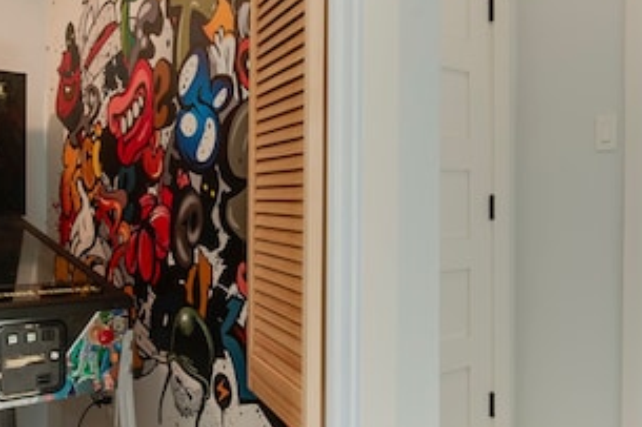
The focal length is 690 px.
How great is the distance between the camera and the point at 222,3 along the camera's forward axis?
177 centimetres

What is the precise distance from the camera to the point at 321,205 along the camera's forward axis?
126cm

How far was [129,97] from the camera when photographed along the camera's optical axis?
2245 mm

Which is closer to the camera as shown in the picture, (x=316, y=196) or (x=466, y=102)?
(x=316, y=196)

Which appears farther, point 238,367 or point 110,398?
point 110,398

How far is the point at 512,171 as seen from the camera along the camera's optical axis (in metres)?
2.67

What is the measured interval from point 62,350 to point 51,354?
2 centimetres

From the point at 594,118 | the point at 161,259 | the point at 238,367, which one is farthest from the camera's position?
the point at 594,118

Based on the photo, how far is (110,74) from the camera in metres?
2.39

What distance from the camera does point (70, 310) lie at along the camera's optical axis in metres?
1.78

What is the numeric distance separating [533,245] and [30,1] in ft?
7.28

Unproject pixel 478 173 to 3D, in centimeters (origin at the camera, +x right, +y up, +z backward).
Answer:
(61, 15, -258)

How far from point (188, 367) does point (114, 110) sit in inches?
36.4

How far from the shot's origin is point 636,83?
2274 millimetres

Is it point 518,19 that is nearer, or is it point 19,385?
point 19,385

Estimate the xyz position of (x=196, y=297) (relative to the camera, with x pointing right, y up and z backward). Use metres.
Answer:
(-0.32, -0.22, -1.87)

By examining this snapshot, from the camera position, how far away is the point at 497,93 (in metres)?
2.63

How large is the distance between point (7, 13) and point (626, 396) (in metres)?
2.74

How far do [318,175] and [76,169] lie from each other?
1.62m

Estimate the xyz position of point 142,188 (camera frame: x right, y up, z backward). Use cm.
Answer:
(-54, 8, -216)

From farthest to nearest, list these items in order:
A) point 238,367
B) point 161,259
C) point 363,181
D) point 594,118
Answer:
point 594,118 > point 161,259 > point 238,367 > point 363,181

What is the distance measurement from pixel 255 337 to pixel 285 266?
0.74 feet

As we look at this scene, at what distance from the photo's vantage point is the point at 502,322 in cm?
264
